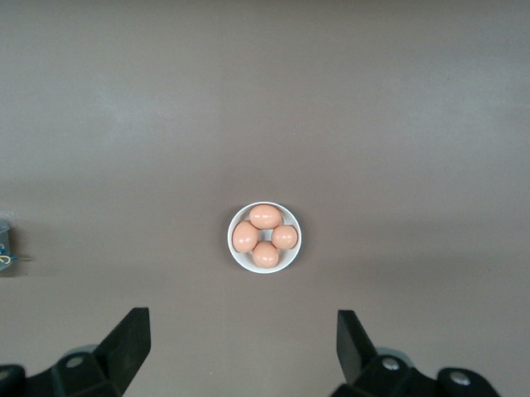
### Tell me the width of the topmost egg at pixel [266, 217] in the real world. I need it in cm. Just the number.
5.1

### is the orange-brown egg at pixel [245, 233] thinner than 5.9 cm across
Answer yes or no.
yes

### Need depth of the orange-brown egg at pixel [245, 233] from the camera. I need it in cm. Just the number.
51.5

